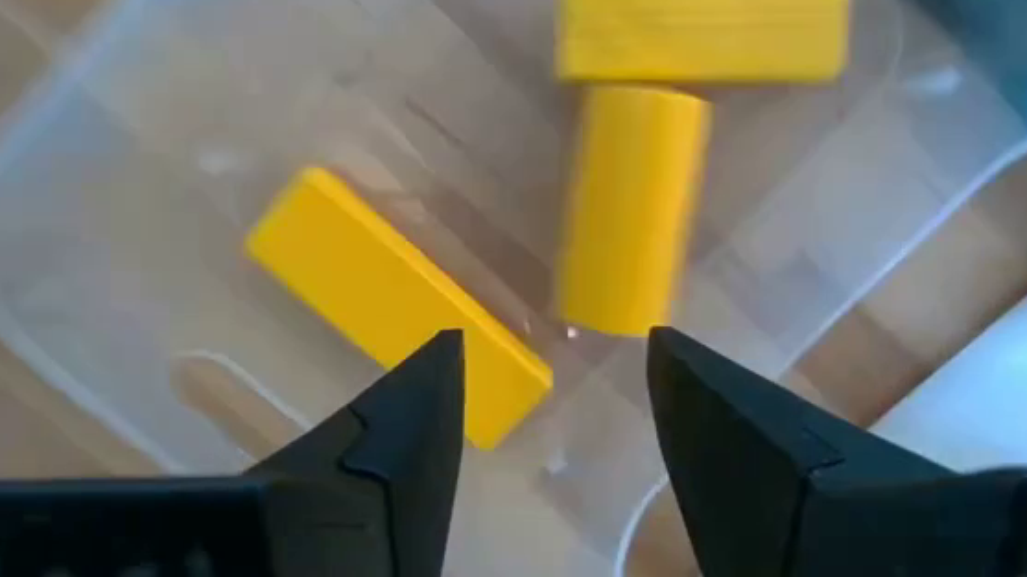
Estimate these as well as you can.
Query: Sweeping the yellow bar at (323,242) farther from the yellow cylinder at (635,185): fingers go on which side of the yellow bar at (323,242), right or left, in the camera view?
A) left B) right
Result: B
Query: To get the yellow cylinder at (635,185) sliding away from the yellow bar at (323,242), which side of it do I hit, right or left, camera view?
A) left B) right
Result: A
